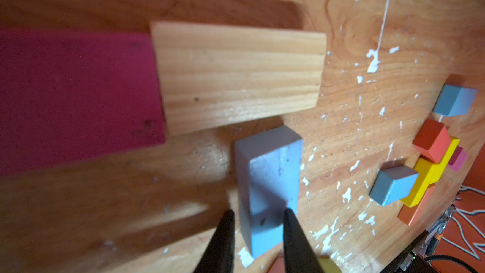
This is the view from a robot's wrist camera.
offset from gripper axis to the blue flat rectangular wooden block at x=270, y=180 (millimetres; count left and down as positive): [-5, -27]
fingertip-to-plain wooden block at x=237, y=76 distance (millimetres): 72
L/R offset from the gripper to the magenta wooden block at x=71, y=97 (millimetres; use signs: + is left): +40
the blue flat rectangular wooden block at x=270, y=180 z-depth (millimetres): 81
